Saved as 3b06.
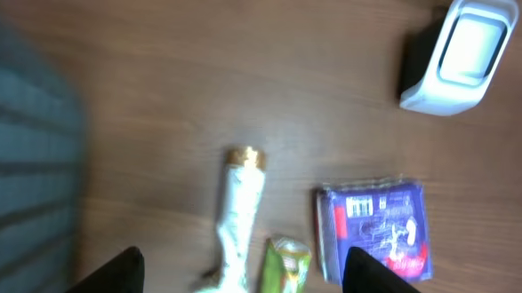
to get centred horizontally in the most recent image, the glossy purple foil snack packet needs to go left.
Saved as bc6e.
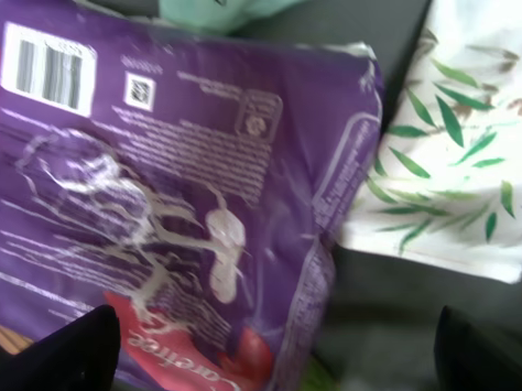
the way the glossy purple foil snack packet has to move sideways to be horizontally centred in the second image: right.
